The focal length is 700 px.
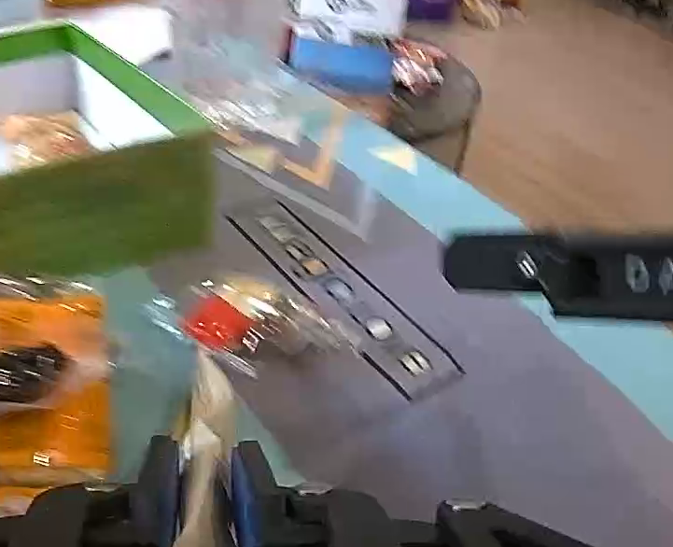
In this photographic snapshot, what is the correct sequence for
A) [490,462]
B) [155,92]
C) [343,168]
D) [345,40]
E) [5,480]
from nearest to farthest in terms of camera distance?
1. [5,480]
2. [490,462]
3. [155,92]
4. [343,168]
5. [345,40]

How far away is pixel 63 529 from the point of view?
0.081m

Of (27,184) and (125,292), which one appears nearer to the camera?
(27,184)

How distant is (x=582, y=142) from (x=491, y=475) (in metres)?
2.009

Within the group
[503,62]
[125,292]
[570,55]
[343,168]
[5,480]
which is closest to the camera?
[5,480]

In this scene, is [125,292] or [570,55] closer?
[125,292]

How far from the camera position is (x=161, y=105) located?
36.9cm

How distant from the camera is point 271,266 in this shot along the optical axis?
36.4cm

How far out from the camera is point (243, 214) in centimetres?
40.0

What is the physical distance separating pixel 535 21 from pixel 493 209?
10.506 feet

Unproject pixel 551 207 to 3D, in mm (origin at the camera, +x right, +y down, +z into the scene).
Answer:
(540, -163, 1686)

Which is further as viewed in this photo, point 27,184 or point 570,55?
point 570,55

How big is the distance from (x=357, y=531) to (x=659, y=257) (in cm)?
9.2

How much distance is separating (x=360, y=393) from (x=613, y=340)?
0.505 feet

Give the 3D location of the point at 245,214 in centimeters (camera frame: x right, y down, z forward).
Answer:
(-5.2, -3.4, 40.0)

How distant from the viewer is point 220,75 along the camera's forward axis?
460 mm

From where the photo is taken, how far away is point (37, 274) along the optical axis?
30.8 centimetres

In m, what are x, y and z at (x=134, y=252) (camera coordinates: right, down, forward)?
(-0.101, -0.011, 0.341)

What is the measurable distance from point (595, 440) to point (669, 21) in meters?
4.302

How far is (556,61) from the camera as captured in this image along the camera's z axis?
275.5 centimetres

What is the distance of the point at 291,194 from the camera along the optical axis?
0.426m

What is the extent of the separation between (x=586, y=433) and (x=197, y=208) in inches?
8.65

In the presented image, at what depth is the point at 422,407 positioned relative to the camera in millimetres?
296
